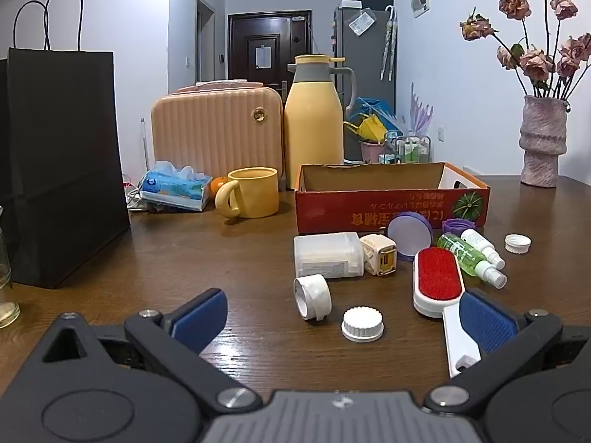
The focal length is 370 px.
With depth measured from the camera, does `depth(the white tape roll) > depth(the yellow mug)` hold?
no

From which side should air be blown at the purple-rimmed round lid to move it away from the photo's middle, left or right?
left

